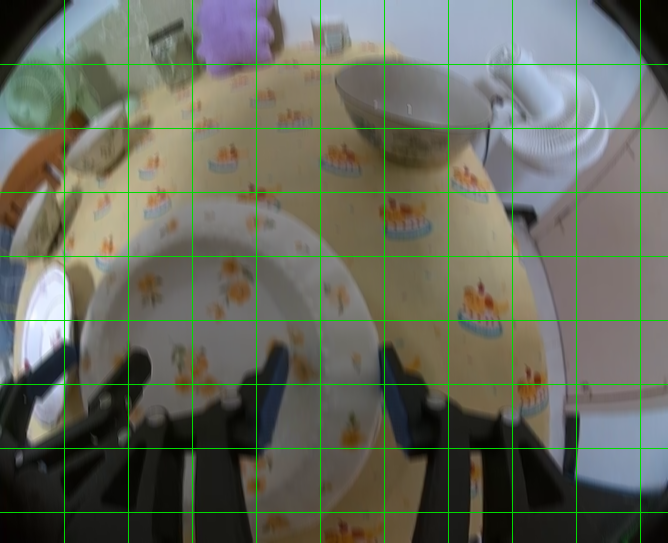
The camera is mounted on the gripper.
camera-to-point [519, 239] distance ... 96.7 centimeters
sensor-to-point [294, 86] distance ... 26.2 centimeters
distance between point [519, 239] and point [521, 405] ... 116.6 centimeters
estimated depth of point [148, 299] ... 14.6 centimeters
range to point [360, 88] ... 17.2 centimeters
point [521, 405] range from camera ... 13.1 centimeters
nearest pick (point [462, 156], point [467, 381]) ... point [467, 381]
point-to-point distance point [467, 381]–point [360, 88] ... 24.1 centimeters
